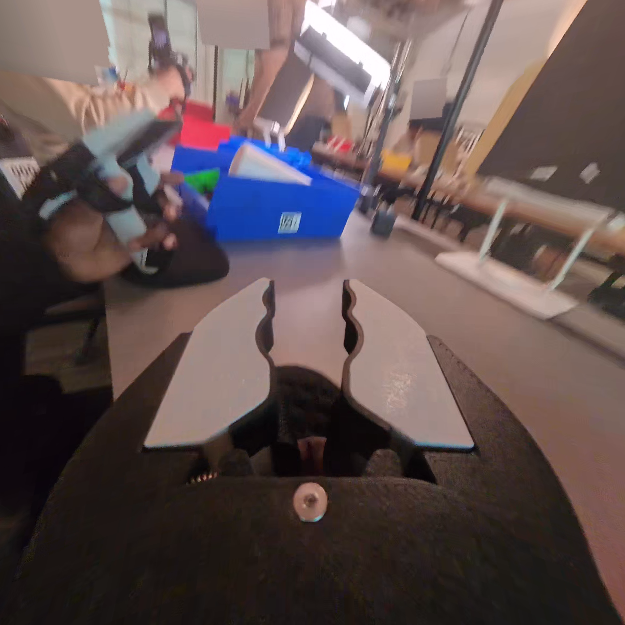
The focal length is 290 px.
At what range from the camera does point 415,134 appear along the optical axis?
2757 millimetres

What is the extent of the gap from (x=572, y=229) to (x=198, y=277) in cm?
179.8

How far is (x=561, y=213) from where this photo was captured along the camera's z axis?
1.490ft

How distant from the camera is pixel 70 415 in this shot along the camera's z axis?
0.277 m

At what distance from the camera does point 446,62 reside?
14.872 ft

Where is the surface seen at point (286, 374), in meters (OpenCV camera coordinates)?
(-0.021, 0.048, 0.230)

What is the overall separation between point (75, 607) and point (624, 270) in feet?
6.509

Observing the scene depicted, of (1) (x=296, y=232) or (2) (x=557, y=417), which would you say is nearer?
(2) (x=557, y=417)

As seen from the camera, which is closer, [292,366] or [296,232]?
[292,366]

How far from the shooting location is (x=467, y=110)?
4.322 m

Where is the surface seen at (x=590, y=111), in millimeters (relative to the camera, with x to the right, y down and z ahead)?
(427, -310, 441)

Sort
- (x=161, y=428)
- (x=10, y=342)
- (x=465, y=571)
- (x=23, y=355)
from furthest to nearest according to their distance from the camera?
(x=23, y=355) → (x=10, y=342) → (x=161, y=428) → (x=465, y=571)

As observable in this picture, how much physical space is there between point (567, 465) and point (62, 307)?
0.560 m

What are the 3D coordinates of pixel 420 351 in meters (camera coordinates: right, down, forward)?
(0.032, 0.011, 0.089)

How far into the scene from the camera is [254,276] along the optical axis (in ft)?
1.259

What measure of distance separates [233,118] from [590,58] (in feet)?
17.655

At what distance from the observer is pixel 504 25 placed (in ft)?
12.694

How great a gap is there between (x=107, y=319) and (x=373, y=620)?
29.5 centimetres

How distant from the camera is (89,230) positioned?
10.79 inches

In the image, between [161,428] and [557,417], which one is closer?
[161,428]

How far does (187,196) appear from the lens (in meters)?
0.468

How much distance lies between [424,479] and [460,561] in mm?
17

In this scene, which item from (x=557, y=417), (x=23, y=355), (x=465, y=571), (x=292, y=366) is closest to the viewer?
(x=465, y=571)
